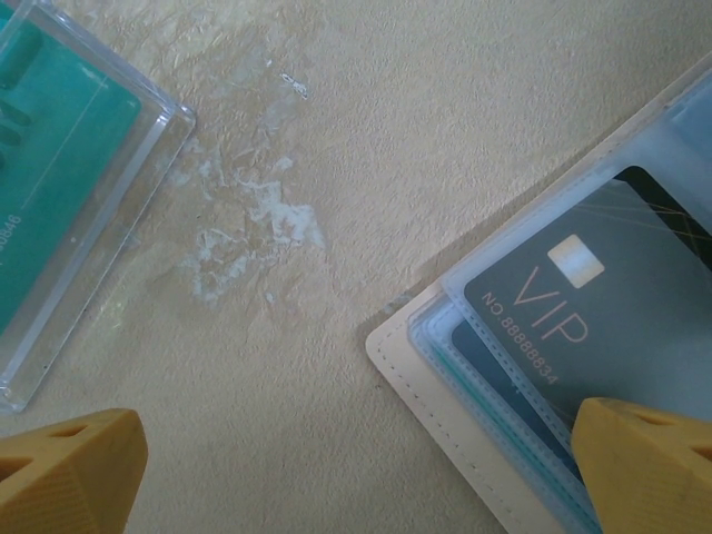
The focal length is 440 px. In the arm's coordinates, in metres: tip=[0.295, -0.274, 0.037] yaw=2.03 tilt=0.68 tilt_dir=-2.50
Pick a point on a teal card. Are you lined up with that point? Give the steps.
Teal card: pixel (58, 145)
Spot straight below the gripper: (366, 410)
Offset right in the image: about -0.084 m
Offset up in the image: about 0.071 m
Image right, in the arm's axes = (cos(yaw), sin(yaw)) = (cos(2.03), sin(2.03)) = (-0.443, 0.896)
Image up, in the arm's axes = (-sin(yaw), cos(yaw)) = (-0.896, -0.443)
Move = offset right * image right + offset up * image up = -0.084 * (-0.443, 0.896) + 0.071 * (-0.896, -0.443) = (-0.026, -0.107) m
Goal = tip + move = (0.295, -0.274) + (-0.026, -0.107) = (0.269, -0.381) m
Length of the move = sqrt((-0.026)^2 + (-0.107)^2) = 0.110 m
Lined up (within 0.02 m)? 0.110 >= 0.02, so no
